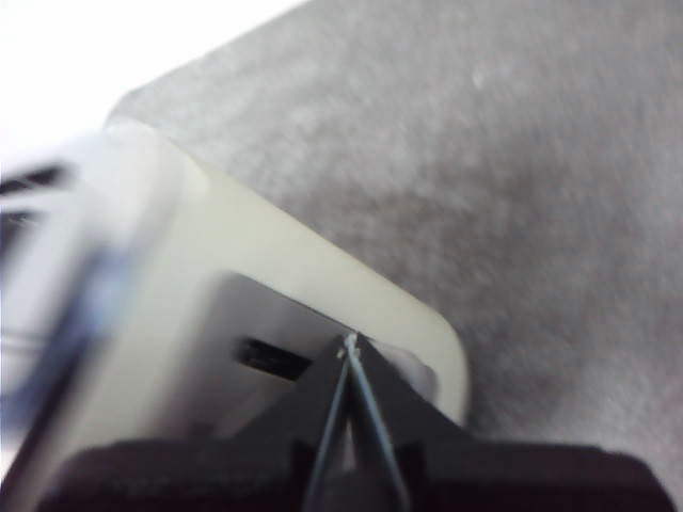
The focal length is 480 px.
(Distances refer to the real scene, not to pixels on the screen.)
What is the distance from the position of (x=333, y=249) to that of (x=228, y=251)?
4.6cm

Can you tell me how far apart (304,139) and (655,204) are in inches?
11.37

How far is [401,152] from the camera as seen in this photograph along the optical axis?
33.6 centimetres

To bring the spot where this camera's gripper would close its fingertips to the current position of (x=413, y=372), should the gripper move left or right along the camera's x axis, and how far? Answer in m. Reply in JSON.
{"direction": "right", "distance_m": 0.022}

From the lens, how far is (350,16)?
47.0 centimetres

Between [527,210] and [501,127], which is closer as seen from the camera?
[527,210]

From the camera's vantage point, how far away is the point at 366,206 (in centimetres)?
33.4

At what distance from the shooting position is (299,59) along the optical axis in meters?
0.502

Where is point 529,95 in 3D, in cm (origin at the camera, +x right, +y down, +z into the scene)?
(10.5, -9.3, 28.4)

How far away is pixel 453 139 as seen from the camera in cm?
30.9

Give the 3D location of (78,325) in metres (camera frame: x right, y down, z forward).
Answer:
(-0.056, 0.015, 0.100)

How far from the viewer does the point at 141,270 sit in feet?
0.351

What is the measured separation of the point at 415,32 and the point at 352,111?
0.259ft

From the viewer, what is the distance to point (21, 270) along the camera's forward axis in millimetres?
122

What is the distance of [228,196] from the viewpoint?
130 millimetres

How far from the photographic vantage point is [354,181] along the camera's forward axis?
356mm

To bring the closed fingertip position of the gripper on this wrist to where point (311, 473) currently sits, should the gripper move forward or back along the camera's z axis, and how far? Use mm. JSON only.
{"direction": "back", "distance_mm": 51}

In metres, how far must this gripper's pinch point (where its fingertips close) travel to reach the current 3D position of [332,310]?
0.031

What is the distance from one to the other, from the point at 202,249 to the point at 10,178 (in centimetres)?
10.6

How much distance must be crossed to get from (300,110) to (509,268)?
0.935 feet

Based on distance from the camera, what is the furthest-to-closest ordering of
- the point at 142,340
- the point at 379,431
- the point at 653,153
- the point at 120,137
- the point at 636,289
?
1. the point at 653,153
2. the point at 636,289
3. the point at 120,137
4. the point at 142,340
5. the point at 379,431

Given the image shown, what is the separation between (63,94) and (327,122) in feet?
2.359

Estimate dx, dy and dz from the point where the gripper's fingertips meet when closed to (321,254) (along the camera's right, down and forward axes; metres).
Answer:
(-0.010, -0.030, 0.031)

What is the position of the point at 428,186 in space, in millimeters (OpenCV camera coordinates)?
(50, -43, 304)

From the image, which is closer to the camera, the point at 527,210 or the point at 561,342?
the point at 561,342

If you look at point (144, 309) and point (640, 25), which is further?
point (640, 25)

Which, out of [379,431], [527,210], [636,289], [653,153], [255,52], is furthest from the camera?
[255,52]
